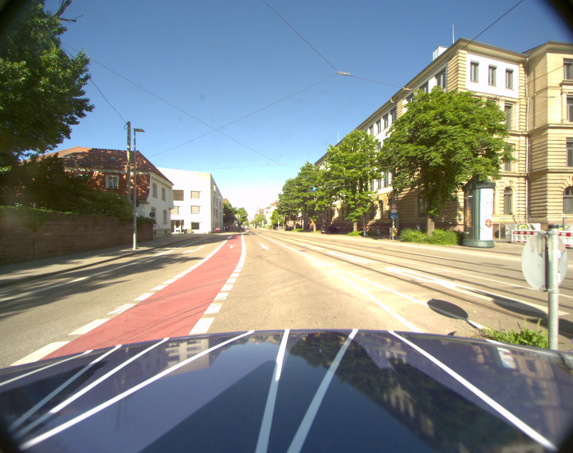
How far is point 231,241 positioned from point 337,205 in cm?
3011

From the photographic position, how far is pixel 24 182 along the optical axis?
11.0 meters

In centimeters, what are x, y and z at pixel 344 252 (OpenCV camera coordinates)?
(354, 145, 1246)

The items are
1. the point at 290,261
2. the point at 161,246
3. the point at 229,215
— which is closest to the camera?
the point at 290,261

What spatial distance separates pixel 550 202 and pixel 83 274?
1460 inches

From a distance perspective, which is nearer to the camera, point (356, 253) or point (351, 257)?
point (351, 257)

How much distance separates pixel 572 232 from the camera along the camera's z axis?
14.8 metres

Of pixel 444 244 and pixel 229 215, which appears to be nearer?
pixel 444 244

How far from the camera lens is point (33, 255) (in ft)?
31.5

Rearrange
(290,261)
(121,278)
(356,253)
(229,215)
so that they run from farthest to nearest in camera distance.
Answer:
(229,215) → (356,253) → (290,261) → (121,278)

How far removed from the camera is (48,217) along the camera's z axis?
10275mm

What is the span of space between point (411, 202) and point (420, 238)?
10.3m

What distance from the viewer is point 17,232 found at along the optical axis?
895 centimetres

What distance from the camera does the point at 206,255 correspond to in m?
12.2

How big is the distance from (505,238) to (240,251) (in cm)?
2381

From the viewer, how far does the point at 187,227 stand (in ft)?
146

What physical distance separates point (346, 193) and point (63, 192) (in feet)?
84.8

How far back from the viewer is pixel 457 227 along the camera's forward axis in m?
20.0

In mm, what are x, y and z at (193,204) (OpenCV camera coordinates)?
(-20887, -5476, 44807)

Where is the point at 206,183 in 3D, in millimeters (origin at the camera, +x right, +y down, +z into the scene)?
(-18286, -10096, 45338)

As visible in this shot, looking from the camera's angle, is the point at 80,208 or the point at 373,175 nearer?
the point at 80,208

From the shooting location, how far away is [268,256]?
11389 millimetres

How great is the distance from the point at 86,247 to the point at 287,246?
13250 mm
